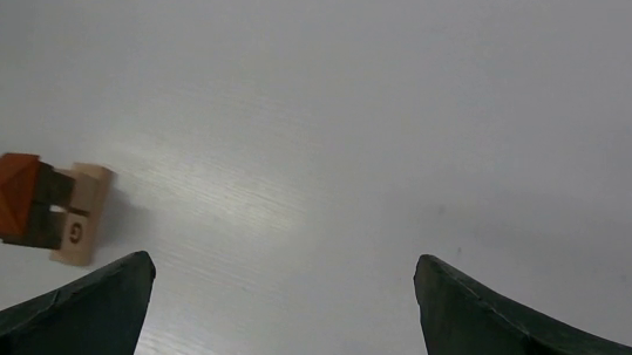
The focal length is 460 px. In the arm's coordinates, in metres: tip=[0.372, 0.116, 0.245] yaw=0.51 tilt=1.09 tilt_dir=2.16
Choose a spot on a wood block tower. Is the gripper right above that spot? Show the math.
Wood block tower: pixel (36, 210)
Going straight down, the gripper lands at: (338, 288)
Offset right in the image: about -0.215 m
Offset up in the image: about 0.054 m
Image right, in the arm's axes = (cos(yaw), sin(yaw)) = (cos(0.51), sin(0.51)) = (0.873, 0.488)
Image up, in the arm's axes = (-sin(yaw), cos(yaw)) = (-0.488, 0.873)
Move = offset right * image right + offset up * image up = -0.215 * (0.873, 0.488) + 0.054 * (-0.488, 0.873) = (-0.214, -0.058) m
Target = tip + move = (0.372, 0.116) + (-0.214, -0.058) = (0.158, 0.058) m
Distance to move = sqrt((-0.214)^2 + (-0.058)^2) = 0.222 m
Lined up (within 0.02 m)? 0.222 >= 0.02, so no
